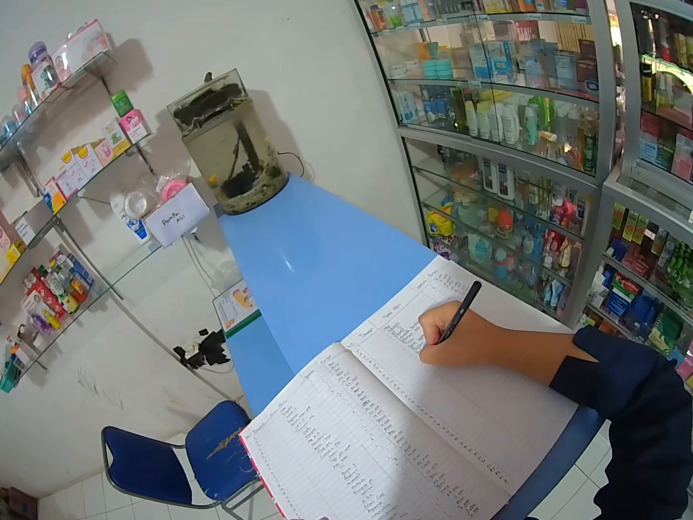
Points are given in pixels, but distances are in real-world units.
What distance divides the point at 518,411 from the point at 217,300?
1.142 metres

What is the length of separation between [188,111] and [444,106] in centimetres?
101.3

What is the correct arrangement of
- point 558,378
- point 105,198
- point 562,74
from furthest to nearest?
1. point 105,198
2. point 562,74
3. point 558,378

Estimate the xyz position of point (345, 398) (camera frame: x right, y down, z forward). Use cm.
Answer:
(0.0, 16.2, 32.5)

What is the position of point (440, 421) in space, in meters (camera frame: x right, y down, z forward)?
(0.104, 0.176, 0.283)

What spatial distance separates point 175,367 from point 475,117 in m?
1.792

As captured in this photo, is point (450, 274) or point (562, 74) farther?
point (562, 74)

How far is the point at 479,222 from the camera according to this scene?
4.793 feet

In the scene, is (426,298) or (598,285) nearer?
(426,298)

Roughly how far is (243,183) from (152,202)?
320 mm

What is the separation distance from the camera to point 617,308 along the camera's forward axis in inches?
27.31

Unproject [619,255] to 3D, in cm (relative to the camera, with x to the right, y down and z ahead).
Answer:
(94.1, -2.0, 70.7)

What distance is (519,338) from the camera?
267 mm

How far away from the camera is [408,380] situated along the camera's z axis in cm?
33.7

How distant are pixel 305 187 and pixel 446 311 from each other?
77.3 centimetres

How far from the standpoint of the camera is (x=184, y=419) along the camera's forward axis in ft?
4.942

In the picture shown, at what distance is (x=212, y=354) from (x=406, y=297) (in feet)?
4.398

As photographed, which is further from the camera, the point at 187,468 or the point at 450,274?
the point at 187,468

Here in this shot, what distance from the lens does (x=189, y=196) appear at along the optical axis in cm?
78.4

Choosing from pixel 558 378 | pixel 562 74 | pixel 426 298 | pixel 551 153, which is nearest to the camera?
pixel 558 378

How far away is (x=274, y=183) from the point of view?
0.904 meters

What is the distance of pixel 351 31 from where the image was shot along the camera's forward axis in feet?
3.391

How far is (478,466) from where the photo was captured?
22.8 cm
